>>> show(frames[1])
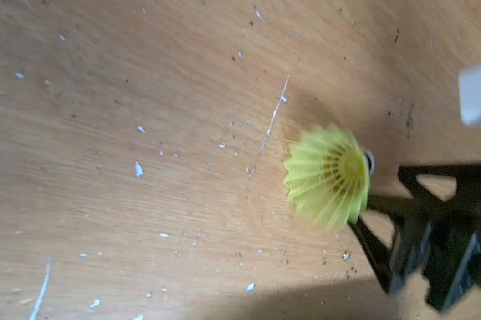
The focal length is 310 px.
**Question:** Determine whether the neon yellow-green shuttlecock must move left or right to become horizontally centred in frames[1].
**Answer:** left

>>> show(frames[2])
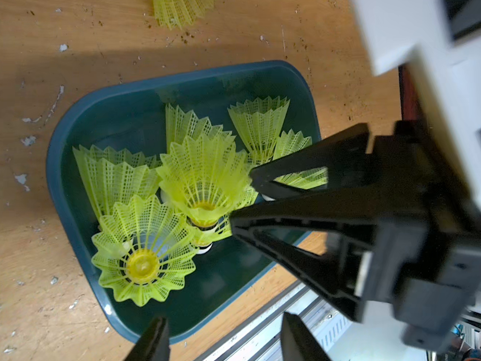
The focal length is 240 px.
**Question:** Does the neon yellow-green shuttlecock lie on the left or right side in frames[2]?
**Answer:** left

